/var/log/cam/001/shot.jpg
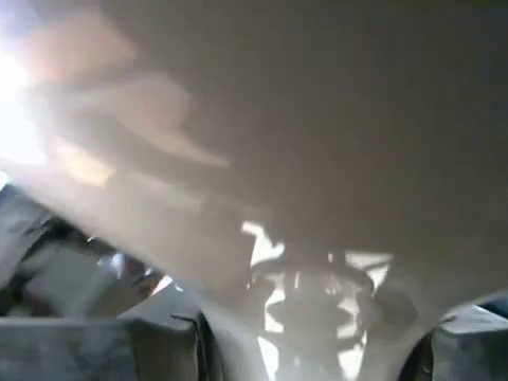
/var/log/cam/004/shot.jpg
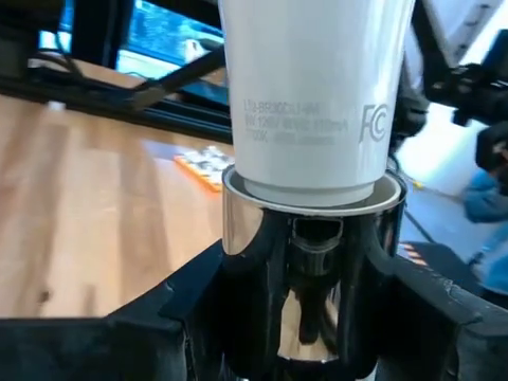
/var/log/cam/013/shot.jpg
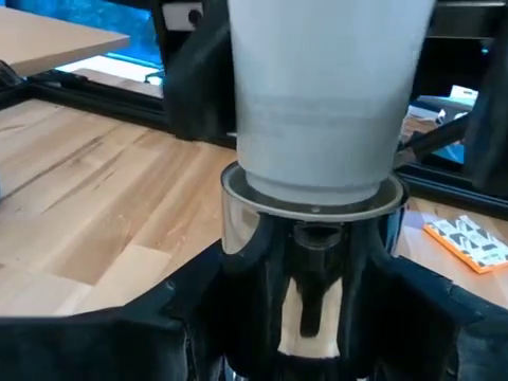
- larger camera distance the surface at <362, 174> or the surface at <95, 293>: The surface at <95, 293>.
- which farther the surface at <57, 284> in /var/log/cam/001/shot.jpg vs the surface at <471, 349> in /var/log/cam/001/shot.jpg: The surface at <57, 284> in /var/log/cam/001/shot.jpg.
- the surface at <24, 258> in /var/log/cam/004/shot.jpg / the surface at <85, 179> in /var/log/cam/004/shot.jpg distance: 116mm.
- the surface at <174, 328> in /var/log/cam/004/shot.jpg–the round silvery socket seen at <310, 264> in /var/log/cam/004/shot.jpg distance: 28mm.
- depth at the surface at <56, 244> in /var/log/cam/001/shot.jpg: 213mm.
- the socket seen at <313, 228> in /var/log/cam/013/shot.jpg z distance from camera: 68mm.
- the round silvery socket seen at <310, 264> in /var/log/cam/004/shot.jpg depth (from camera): 68mm.
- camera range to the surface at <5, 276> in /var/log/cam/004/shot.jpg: 240mm.
